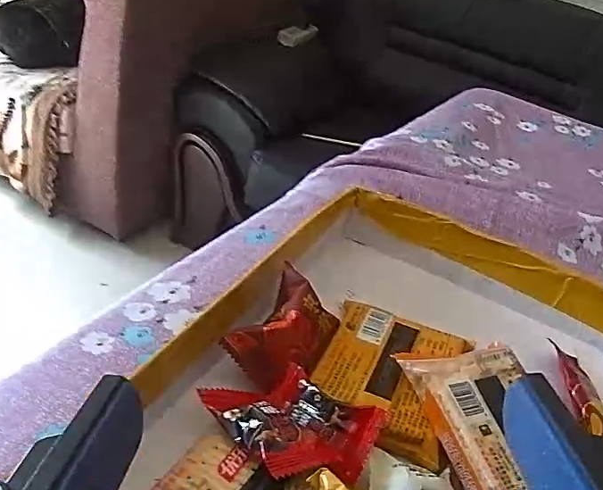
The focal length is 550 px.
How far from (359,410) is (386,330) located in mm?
73

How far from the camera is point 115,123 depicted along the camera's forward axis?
1.337m

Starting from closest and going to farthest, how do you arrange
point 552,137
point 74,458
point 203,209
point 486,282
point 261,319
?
point 74,458
point 261,319
point 486,282
point 552,137
point 203,209

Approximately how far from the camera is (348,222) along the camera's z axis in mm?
386

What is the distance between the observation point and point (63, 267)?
1456 mm

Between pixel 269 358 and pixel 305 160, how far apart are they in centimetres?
108.7

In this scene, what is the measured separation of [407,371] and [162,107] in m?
1.308

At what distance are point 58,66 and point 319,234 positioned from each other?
1626 millimetres

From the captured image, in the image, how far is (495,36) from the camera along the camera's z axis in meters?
1.450

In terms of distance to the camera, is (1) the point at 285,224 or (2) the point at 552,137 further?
(2) the point at 552,137

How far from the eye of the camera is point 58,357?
270 mm

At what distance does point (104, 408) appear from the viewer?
0.098 meters

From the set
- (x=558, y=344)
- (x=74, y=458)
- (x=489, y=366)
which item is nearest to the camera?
(x=74, y=458)

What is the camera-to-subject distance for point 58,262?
57.78 inches

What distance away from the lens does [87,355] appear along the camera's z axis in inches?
10.78

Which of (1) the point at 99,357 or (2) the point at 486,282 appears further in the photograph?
(2) the point at 486,282

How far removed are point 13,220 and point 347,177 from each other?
148.9 cm

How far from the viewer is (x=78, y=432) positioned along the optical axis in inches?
3.54

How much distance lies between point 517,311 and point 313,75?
1283 mm

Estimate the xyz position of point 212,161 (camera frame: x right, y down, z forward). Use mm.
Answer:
(-237, -220, 1440)

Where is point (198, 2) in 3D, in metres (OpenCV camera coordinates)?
(-0.272, -0.628, 1.317)

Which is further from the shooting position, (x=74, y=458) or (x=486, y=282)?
(x=486, y=282)

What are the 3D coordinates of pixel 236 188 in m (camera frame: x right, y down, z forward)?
(-0.171, -0.148, 1.441)
